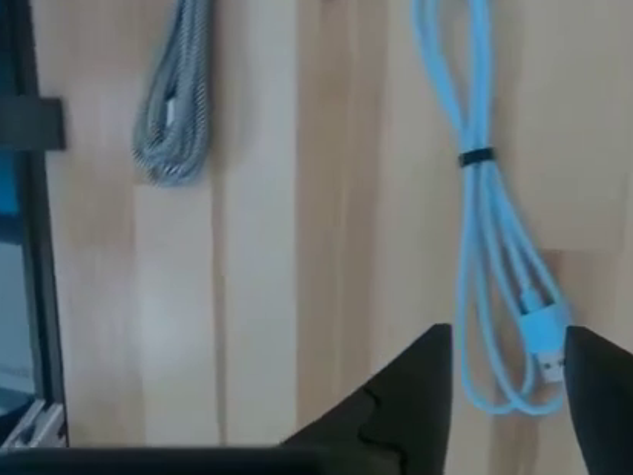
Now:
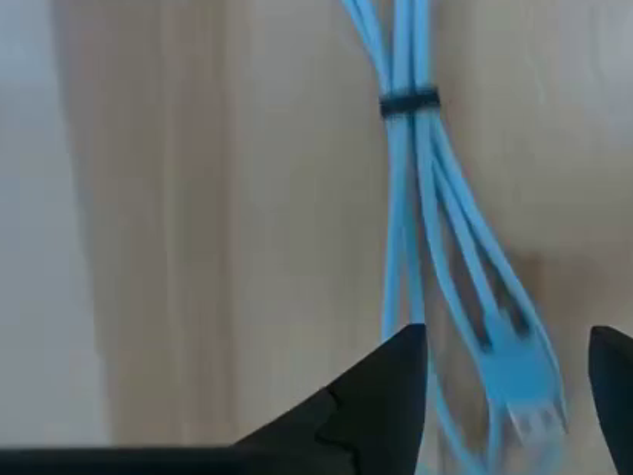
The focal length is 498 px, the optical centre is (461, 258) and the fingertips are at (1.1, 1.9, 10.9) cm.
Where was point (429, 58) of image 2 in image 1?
[489, 128]
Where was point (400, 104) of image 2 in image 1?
[471, 159]
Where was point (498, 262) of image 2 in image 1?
[533, 261]
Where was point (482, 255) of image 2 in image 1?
[523, 257]
